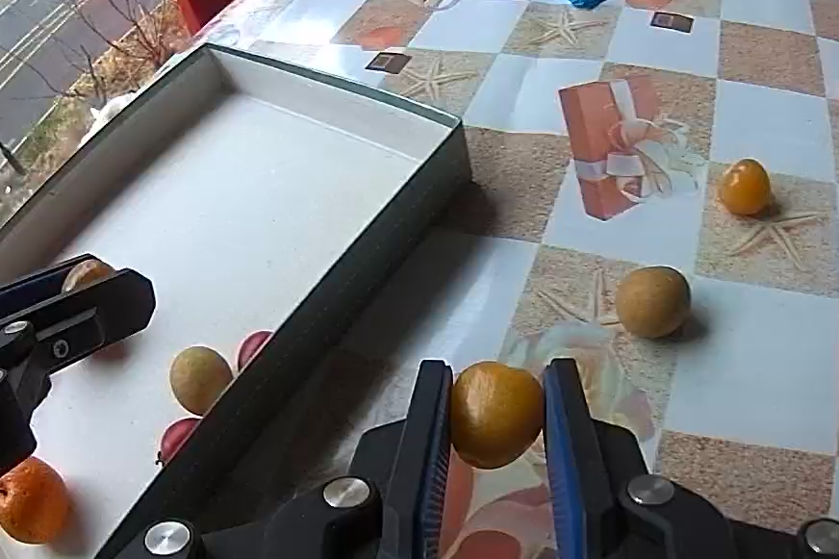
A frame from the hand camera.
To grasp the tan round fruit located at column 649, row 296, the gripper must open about 27 mm.
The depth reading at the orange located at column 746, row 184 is 228 mm.
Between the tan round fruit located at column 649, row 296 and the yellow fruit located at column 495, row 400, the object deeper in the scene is the tan round fruit.
